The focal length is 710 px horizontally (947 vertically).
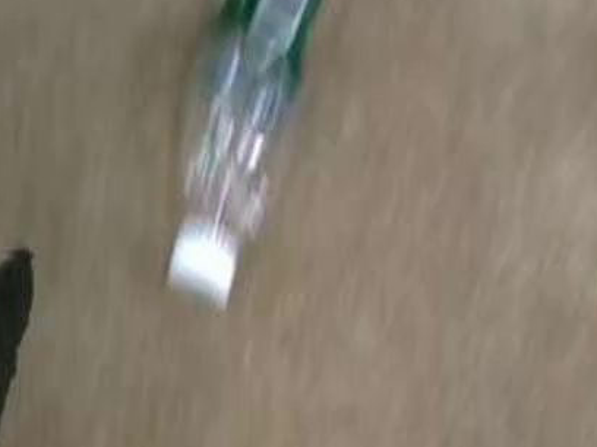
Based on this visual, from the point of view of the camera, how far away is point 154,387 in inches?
15.26

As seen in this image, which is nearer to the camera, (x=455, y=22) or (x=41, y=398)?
(x=41, y=398)

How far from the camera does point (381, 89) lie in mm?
496

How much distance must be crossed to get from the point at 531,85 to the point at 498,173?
0.07 metres

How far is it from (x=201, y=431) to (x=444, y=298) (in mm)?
164

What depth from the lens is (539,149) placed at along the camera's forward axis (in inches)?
19.86

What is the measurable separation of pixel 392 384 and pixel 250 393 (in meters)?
0.08

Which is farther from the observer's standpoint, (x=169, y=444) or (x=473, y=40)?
(x=473, y=40)

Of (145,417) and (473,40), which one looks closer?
(145,417)

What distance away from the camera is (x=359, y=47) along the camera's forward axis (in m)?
0.51

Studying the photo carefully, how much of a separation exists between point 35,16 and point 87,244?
130mm

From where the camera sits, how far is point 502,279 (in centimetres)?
46.0

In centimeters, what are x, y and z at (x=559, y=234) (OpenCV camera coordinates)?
(17.3, 0.6, 48.2)

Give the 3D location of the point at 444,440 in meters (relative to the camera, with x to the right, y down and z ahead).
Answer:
(0.084, 0.095, 0.411)

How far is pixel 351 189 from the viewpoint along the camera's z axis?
1.514ft

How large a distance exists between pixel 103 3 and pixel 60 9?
28mm

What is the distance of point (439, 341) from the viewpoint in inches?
17.09

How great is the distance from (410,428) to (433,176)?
134 millimetres

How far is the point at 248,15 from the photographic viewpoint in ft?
1.40

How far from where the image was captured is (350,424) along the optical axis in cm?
40.3

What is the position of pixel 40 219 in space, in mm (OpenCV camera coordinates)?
(-151, -2, 410)
